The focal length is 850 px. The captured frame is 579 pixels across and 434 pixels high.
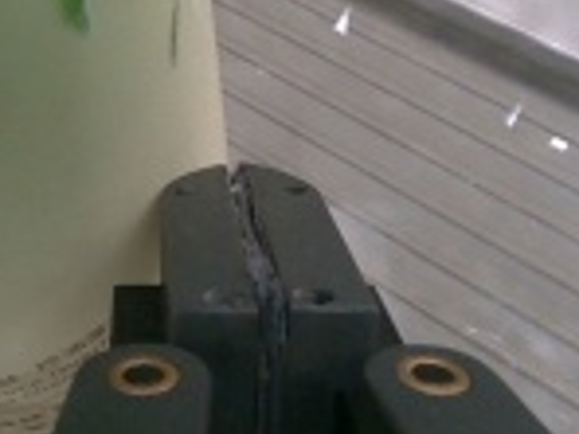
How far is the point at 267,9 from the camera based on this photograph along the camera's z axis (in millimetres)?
206

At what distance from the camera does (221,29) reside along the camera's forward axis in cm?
20.4

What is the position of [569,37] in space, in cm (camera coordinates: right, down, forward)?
(6.0, -4.0, 19.6)

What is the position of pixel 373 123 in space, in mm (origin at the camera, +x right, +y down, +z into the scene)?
(18, -21, 193)

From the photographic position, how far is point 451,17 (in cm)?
20.4

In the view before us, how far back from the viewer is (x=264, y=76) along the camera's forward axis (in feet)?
0.650

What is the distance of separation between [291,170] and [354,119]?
1.9cm

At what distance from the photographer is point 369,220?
18.3 cm

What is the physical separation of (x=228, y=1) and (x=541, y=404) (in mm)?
114

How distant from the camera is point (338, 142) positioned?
0.191 metres

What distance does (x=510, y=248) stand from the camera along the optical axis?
18.1cm

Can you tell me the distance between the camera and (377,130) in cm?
19.2

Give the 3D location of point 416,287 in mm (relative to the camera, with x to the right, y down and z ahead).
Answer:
(25, 14, 177)

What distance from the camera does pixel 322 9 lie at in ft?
0.675
